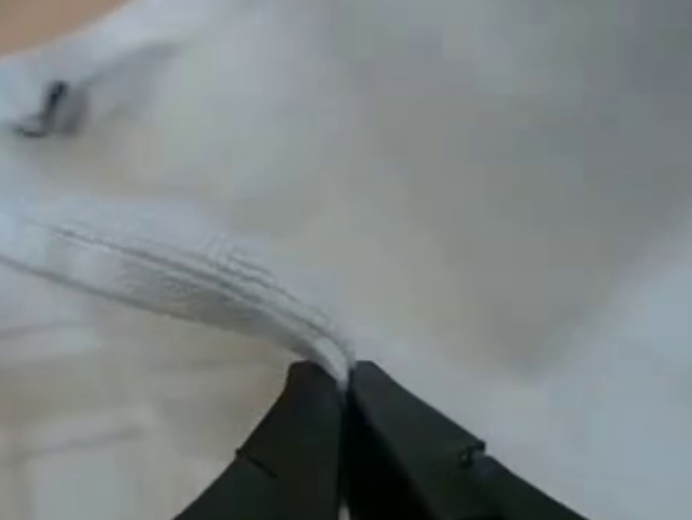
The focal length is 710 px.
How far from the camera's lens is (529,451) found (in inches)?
10.65

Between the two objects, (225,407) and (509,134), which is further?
(509,134)

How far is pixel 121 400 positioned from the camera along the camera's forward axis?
8.86 inches

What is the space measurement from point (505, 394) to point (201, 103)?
0.160 m

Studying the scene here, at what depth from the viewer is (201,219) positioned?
24.6cm

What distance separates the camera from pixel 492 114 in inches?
11.76

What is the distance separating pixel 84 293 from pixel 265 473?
178mm

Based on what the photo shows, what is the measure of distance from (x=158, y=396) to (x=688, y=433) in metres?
0.229

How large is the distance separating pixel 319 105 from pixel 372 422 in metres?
0.217

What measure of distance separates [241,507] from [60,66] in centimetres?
22.2

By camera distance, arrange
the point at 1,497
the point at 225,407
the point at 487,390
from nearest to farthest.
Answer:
the point at 1,497 → the point at 225,407 → the point at 487,390

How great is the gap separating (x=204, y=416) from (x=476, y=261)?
12.4 centimetres

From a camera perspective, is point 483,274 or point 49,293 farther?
point 483,274

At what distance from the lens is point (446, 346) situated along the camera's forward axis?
0.273 metres

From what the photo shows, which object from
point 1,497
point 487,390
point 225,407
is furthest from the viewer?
point 487,390

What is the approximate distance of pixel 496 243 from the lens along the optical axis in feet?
0.952

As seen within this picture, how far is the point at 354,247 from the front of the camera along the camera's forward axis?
27.3cm

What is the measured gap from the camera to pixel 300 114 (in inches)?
11.10

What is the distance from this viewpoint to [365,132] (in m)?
0.287

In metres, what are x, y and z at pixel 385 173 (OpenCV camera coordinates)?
(0.015, -0.034, 0.285)

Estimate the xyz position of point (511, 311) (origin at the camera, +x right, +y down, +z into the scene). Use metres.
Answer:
(0.064, 0.020, 0.285)

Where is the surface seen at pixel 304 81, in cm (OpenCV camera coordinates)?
(-1.7, -7.1, 28.6)

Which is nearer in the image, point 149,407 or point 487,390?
point 149,407
